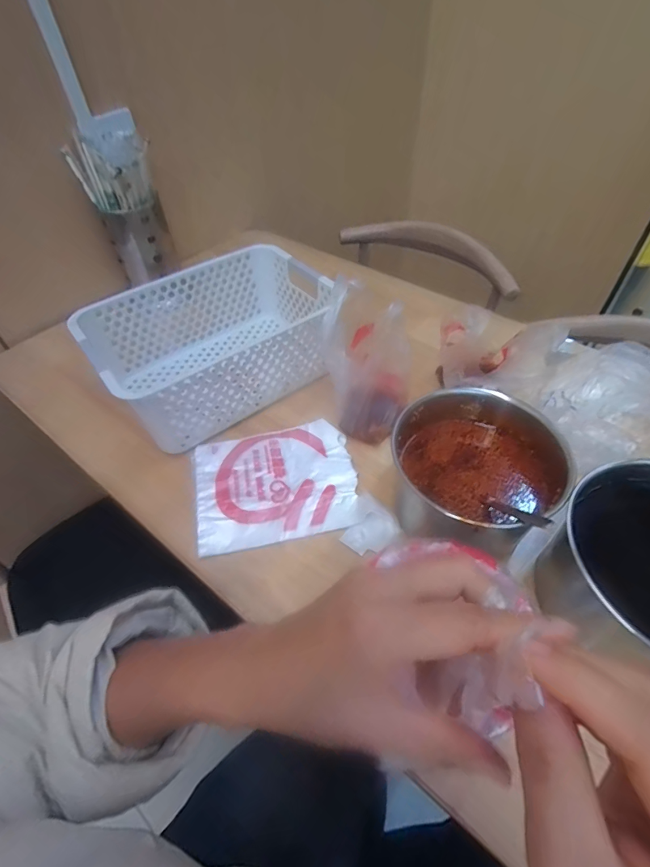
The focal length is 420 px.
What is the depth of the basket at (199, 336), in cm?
56.5
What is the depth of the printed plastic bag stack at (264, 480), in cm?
48.6
